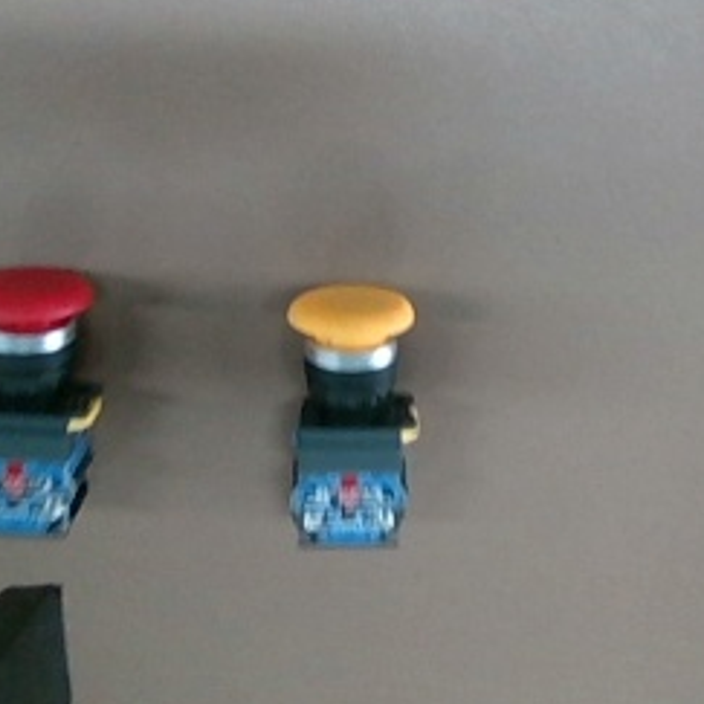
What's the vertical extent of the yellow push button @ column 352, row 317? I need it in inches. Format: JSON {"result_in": 1.0}
